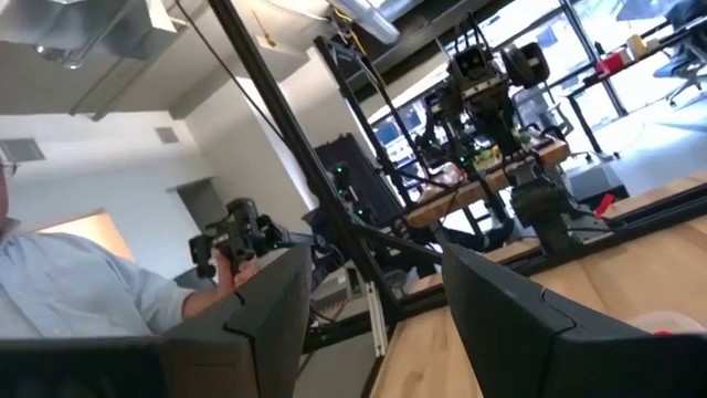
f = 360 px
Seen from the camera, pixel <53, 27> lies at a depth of 193.4 cm.
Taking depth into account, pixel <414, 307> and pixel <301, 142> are 42.8 cm apart.
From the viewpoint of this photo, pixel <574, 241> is 63.7 cm away.
